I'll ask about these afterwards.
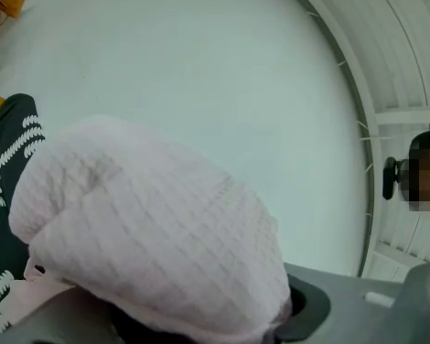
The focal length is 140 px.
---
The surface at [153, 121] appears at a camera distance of fifty-one centimetres.
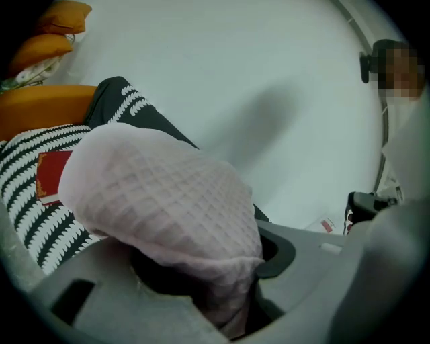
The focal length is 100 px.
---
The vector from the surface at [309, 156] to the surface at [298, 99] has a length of thirty-six centimetres.
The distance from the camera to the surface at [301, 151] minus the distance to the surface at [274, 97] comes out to eleven centimetres.
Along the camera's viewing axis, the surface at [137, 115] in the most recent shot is thirty-seven centimetres out.
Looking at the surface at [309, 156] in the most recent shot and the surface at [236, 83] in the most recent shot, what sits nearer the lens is the surface at [236, 83] in the most recent shot.
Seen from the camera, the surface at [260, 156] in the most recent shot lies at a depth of fifty-two centimetres.
